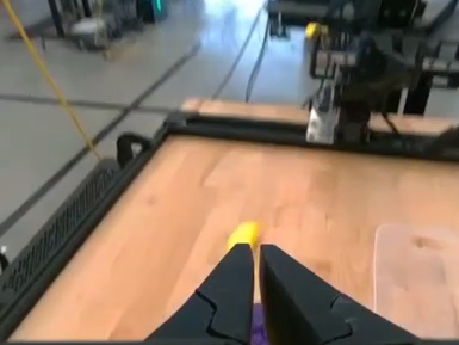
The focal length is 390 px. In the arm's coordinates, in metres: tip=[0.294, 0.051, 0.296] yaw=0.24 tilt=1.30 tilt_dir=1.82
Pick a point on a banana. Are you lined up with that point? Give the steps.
Banana: pixel (243, 232)
Spot straight below the gripper: below the picture
Error right in the picture ≈ 0.007 m
Error up in the picture ≈ 0.319 m
Picture right, in the arm's axes = (cos(yaw), sin(yaw)) = (cos(0.24), sin(0.24)) = (0.971, 0.238)
Picture up, in the arm's axes = (-sin(yaw), cos(yaw)) = (-0.238, 0.971)
Move = error right * picture right + error up * picture up = 0.007 * (0.971, 0.238) + 0.319 * (-0.238, 0.971) = (-0.069, 0.311) m
Goal = tip + move = (0.294, 0.051) + (-0.069, 0.311) = (0.225, 0.362) m
Length of the move = sqrt((-0.069)^2 + 0.311^2) = 0.319 m
Lined up (within 0.02 m)? 0.319 >= 0.02, so no
